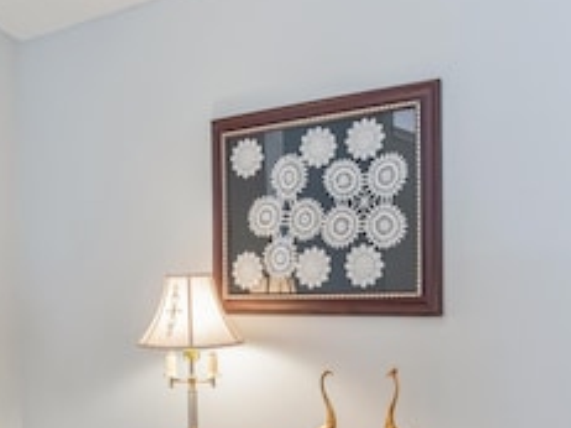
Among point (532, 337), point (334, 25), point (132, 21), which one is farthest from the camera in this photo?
point (132, 21)

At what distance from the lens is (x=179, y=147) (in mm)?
2821

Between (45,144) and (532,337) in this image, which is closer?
(532,337)

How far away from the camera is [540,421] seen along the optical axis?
2.05 meters

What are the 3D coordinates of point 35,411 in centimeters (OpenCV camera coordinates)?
(-107, 84, 316)

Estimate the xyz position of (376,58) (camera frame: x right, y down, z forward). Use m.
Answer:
(0.26, -0.45, 2.41)

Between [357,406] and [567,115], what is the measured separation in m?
0.99

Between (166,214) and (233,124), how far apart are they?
1.43 feet

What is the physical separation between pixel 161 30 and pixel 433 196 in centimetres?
125

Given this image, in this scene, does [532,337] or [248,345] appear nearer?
[532,337]

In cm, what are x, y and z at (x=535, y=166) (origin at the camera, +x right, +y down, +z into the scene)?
(64, -11, 213)

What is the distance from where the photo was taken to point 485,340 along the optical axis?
7.05ft

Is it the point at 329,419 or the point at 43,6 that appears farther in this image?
the point at 43,6

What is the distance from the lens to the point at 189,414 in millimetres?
2545

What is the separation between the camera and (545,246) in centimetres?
210

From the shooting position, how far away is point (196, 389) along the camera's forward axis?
2.55 metres

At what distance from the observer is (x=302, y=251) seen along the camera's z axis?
8.09 feet

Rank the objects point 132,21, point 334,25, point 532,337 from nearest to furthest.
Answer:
point 532,337, point 334,25, point 132,21

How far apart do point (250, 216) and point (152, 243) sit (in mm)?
479

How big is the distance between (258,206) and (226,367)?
1.84 feet

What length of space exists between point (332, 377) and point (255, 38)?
1.14m

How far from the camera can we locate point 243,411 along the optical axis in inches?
101

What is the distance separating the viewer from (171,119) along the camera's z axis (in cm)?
285
